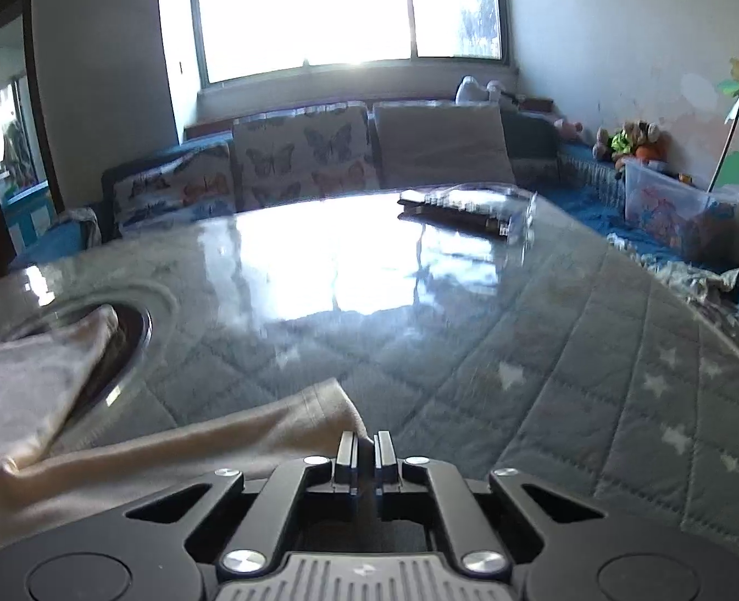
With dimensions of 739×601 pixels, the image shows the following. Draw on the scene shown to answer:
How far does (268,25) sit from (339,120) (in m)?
1.30

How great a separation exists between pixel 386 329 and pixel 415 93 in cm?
257.3

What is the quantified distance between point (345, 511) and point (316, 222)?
0.45 meters

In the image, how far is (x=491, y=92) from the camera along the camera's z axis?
1.86 meters

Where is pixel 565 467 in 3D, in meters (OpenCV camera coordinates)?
(0.097, 0.079, 0.171)

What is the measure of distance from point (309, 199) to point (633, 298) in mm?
1588

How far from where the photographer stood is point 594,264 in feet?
1.18

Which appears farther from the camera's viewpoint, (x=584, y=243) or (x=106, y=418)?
(x=584, y=243)

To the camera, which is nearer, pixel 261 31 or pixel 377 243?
pixel 377 243

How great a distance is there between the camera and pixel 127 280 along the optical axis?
1.410 ft

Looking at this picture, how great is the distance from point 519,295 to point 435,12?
284.3 cm

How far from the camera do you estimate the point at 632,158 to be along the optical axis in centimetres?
133.3

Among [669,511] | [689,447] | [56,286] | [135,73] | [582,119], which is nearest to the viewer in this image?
[669,511]

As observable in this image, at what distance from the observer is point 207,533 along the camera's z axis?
0.203 ft

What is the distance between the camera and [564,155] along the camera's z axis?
70.19 inches

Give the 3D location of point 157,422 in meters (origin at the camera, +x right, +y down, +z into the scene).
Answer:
(-0.131, 0.072, 0.218)

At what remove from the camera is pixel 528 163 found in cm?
185.0

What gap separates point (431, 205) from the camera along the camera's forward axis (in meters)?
0.49

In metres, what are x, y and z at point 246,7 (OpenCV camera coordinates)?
(-0.806, -2.013, 2.153)

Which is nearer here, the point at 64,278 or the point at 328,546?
the point at 328,546

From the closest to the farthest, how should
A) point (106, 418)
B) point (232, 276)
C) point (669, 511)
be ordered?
point (669, 511), point (106, 418), point (232, 276)

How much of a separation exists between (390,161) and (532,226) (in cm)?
144.5

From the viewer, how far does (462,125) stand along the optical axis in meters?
1.75
